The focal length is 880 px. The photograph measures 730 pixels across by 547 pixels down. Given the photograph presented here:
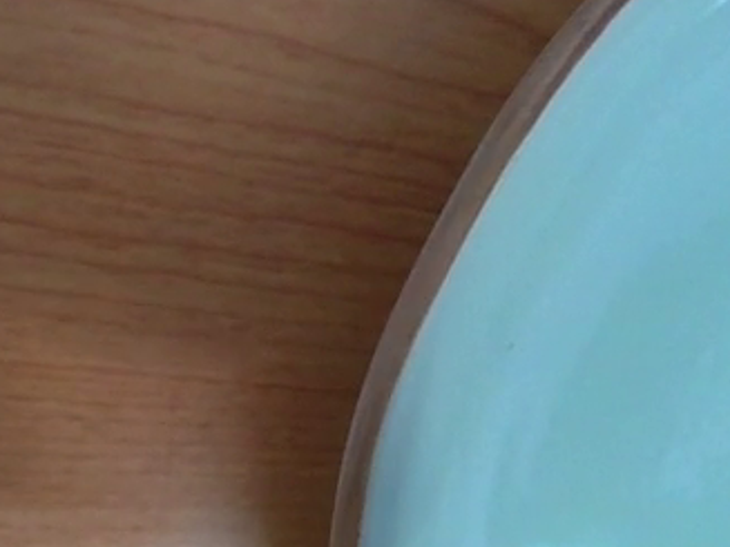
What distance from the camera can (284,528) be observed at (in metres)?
0.121

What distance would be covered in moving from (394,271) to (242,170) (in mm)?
26

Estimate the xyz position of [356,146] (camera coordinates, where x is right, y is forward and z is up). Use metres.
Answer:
(-0.001, 0.119, 0.017)

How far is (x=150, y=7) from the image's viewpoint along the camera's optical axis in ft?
0.350

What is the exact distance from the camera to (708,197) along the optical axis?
0.423 ft

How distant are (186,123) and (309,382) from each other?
0.038m

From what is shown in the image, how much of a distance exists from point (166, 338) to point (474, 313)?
0.129 ft

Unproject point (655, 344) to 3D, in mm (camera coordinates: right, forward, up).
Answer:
(42, 131, -11)

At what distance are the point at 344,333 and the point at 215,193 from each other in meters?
0.026

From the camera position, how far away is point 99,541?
111 mm

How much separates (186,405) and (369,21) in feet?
0.181

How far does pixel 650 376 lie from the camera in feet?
0.432

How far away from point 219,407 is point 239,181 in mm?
30

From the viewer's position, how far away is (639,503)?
13.5cm

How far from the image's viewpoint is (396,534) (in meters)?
0.111

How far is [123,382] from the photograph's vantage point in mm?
110

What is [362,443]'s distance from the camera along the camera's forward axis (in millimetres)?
108

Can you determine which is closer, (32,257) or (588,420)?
(32,257)

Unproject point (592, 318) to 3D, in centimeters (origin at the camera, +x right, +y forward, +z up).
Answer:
(3.1, 12.5, -0.7)

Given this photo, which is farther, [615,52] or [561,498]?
[561,498]

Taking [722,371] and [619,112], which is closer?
[619,112]
